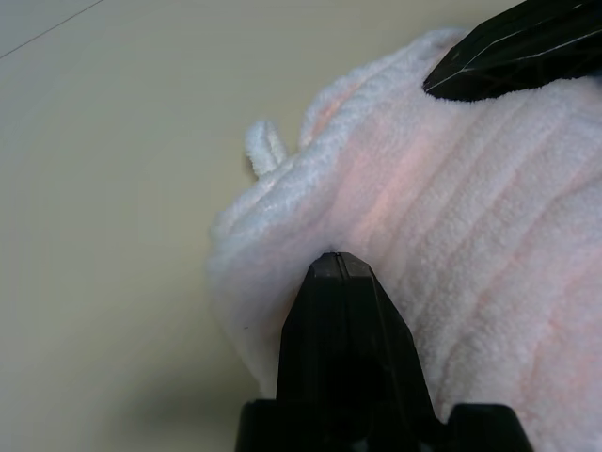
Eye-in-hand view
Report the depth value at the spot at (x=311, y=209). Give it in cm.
approximately 12.9 cm
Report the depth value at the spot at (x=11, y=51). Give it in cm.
approximately 25.0 cm
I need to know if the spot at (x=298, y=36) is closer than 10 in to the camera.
yes
